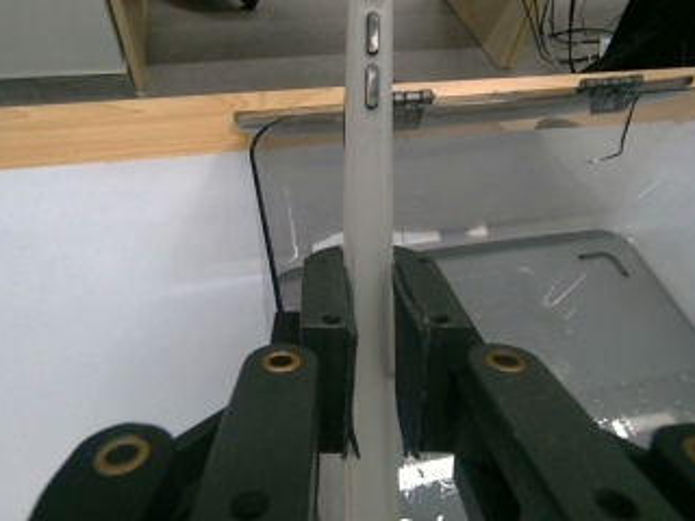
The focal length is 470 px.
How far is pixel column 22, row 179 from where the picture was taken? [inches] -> Approximately 10.7in.
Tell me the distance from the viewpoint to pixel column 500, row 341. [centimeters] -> Maybe 24.4cm.
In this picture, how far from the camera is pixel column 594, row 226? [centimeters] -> Around 30.2cm.
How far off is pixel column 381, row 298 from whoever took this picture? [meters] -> 0.100m from the camera.
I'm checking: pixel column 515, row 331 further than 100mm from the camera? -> Yes.
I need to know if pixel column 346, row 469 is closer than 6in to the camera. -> Yes.
